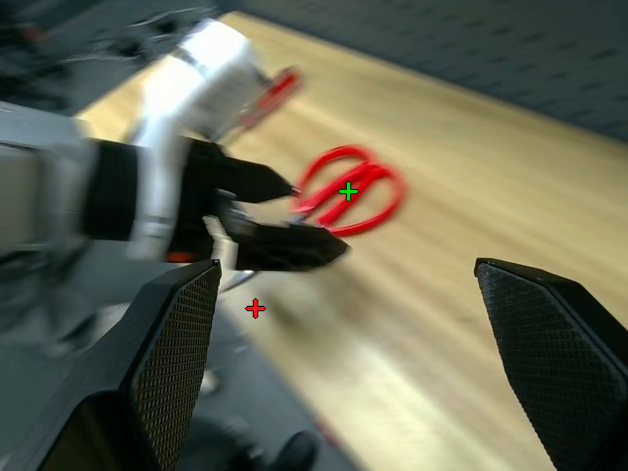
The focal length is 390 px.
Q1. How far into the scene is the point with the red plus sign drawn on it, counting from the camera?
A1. approx. 0.281 m

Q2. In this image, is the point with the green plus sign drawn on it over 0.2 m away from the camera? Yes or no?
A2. yes

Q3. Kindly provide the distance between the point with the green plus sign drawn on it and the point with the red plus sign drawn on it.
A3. approx. 0.121 m

